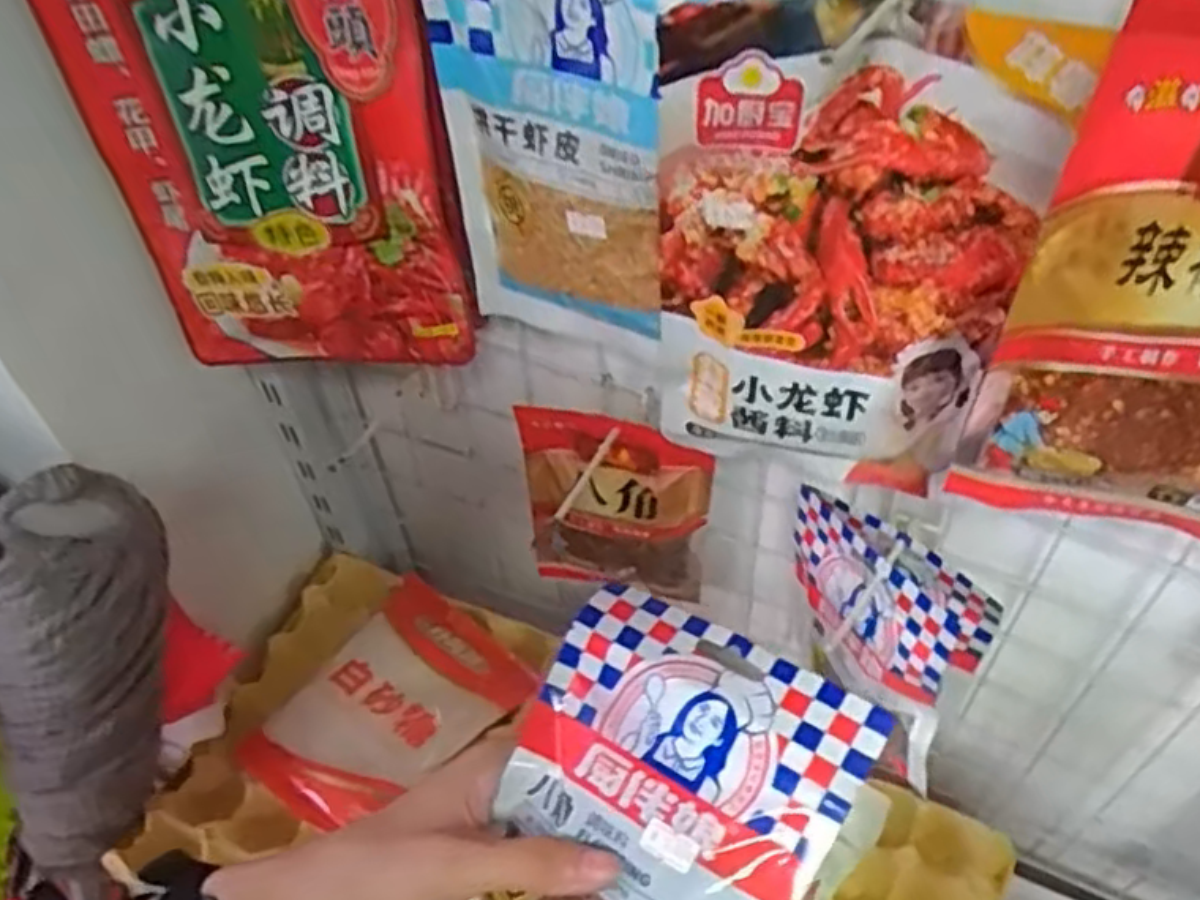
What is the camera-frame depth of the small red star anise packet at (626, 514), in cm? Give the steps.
Edges: (528, 502), (710, 502)
True span parallel to the image plane ~ 12.4 cm
Span in pixels = 710 - 528 = 182 px
Focal length ~ 970 px
Depth = focal length * true span / span in pixels = 970 * 12.4 / 182 = 66.1 cm
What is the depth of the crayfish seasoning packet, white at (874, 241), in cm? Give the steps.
Edges: (890, 0), (890, 483)
True span parallel to the image plane ~ 22.3 cm
Span in pixels = 483 - 0 = 483 px
Depth = focal length * true span / span in pixels = 970 * 22.3 / 483 = 44.8 cm
